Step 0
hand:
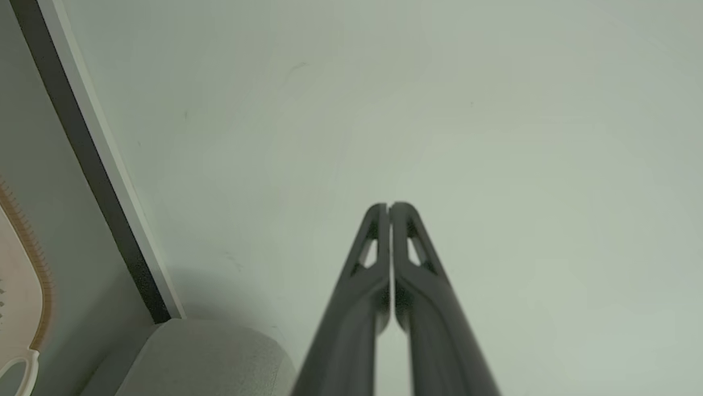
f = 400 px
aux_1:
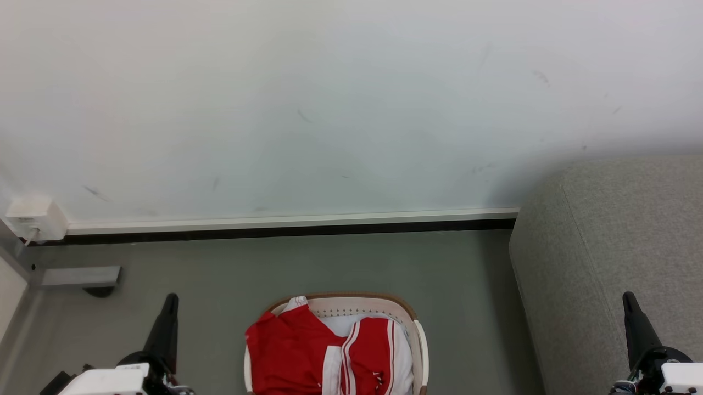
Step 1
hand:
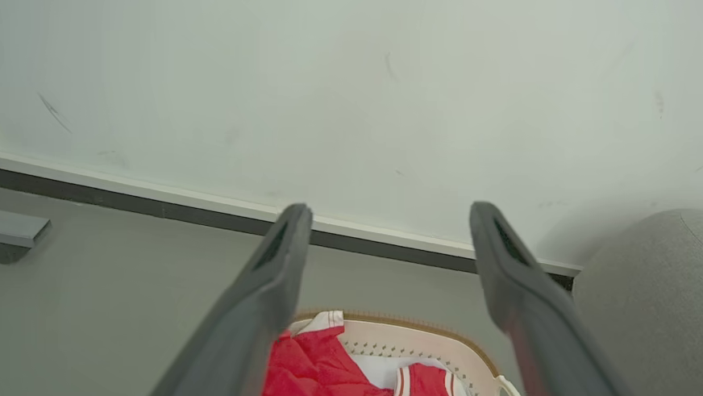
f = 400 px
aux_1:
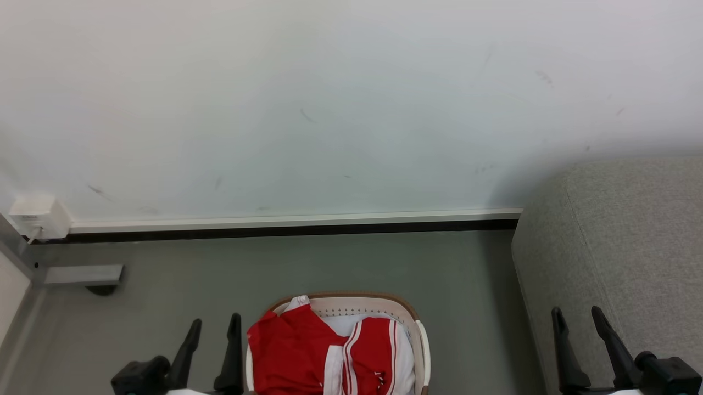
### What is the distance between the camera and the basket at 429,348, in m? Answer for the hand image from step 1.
approx. 0.52 m

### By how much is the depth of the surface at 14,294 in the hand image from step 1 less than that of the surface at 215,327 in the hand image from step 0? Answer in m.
0.14 m

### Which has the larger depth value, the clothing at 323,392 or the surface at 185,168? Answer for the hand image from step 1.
the surface at 185,168

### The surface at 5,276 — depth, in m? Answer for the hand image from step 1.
approx. 0.59 m

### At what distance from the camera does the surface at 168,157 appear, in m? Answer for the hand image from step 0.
approx. 0.65 m

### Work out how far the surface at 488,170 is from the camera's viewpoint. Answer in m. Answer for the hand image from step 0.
approx. 0.60 m

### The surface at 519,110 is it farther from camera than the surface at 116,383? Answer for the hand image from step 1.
yes

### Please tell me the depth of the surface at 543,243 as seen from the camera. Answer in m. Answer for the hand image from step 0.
approx. 0.68 m

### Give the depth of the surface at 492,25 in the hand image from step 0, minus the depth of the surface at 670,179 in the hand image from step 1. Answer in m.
-0.18 m

